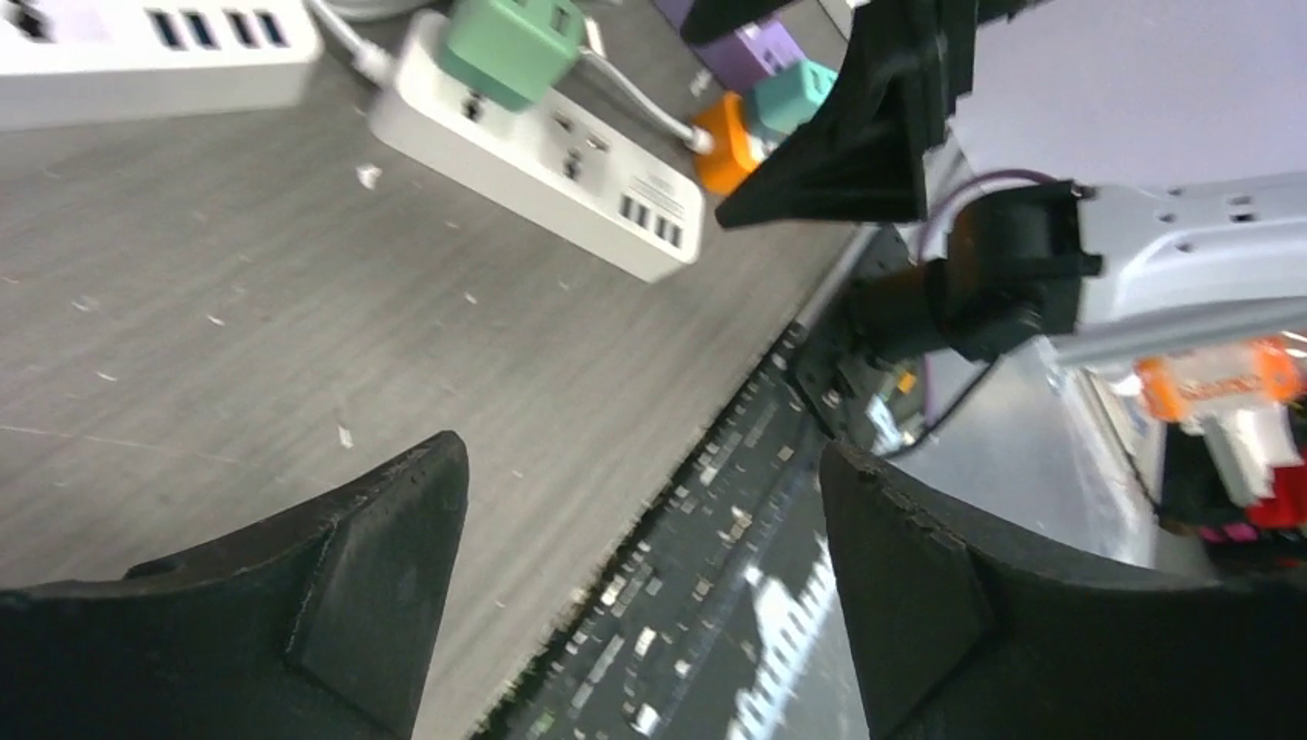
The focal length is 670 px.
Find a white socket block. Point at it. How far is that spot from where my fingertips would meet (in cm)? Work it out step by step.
Where the fingertips would meet: pixel (642, 454), depth: about 14.9 cm
White socket block: pixel (541, 158), depth: about 28.6 cm
Ahead = object depth - fingertip depth = 28.6 - 14.9 = 13.7 cm
Right of the fingertips: about -4.5 cm
Down from the fingertips: about -11.1 cm
Total distance = sqrt(ahead^2 + right^2 + down^2) = sqrt(13.7^2 + (-4.5)^2 + (-11.1)^2) = 18.2 cm
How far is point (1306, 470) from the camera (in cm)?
114.4
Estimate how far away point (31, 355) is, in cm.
19.1
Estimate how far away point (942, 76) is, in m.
0.17
